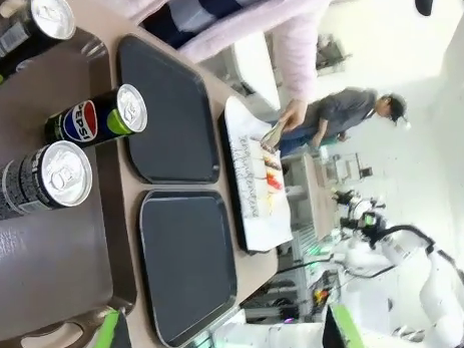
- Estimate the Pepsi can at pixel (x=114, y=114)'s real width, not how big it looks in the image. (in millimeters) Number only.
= 47
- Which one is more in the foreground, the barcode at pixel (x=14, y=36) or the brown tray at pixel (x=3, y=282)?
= barcode
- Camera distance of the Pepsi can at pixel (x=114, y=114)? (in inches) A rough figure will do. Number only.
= 13
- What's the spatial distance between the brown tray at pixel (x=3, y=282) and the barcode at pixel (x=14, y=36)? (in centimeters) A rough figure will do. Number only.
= 23
